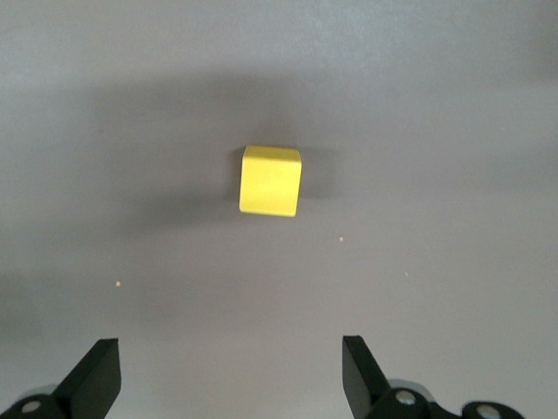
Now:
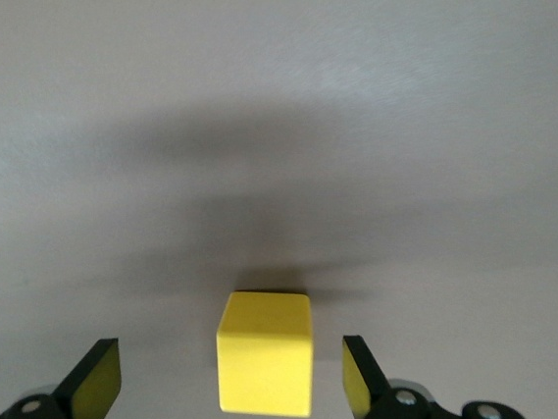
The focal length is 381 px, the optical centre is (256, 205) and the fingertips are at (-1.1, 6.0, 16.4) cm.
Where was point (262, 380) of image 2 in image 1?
[268, 189]
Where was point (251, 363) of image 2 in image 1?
[263, 178]
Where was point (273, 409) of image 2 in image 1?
[273, 210]
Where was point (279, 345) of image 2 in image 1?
[281, 166]
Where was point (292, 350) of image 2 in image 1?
[288, 168]
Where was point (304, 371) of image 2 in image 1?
[295, 185]
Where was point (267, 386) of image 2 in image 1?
[271, 194]
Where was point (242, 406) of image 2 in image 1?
[255, 208]
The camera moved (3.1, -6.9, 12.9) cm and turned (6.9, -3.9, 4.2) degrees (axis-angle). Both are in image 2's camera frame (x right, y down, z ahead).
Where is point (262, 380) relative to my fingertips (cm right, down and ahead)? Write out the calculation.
Same point in image 1: (268, 189)
Lens distortion: small
With the camera's turn undone = (268, 189) rotated by (-6.9, 3.9, -4.2) degrees = (295, 233)
Disparity in y = 233 - 380 = -147 px
Pixels from centre = 233 - 205 = 28 px
Depth = (focal length * move down - pixels from centre * move ahead) / disparity = (381 * (-6.9) - 28 * 12.9) / (-147) = (-2628.9 - 361.2) / (-147) = -2990.1 / (-147) = 20.3 cm
Right of the camera = (x - centre x) * depth / focal length = (262 - 256) * 20.3 / 381 = 0.3 cm
Down from the camera = (y - centre y) * depth / focal length = (380 - 205) * 20.3 / 381 = 9.3 cm
From the fingertips = (right, down, depth) - fingertips = (0.3, 9.3, 20.3) - (-1.1, 6.0, 16.4) = (1.4, 3.3, 3.9) cm
Would closing now pinch that exact spot? no
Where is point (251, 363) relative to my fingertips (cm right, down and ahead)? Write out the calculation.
Same point in image 1: (263, 178)
Lens distortion: small
With the camera's turn undone = (263, 178) rotated by (-6.9, 3.9, -4.2) degrees = (289, 223)
Disparity in y = 223 - 363 = -140 px
Pixels from centre = 223 - 205 = 18 px
Depth = (focal length * move down - pixels from centre * move ahead) / disparity = (381 * (-6.9) - 18 * 12.9) / (-140) = (-2628.9 - 232.2) / (-140) = -2861.1 / (-140) = 20.4 cm
Right of the camera = (x - centre x) * depth / focal length = (251 - 256) * 20.4 / 381 = -0.3 cm
Down from the camera = (y - centre y) * depth / focal length = (363 - 205) * 20.4 / 381 = 8.5 cm
From the fingertips = (right, down, depth) - fingertips = (-0.3, 8.5, 20.4) - (-1.1, 6.0, 16.4) = (0.8, 2.5, 4.0) cm
Would closing now pinch that exact spot? no
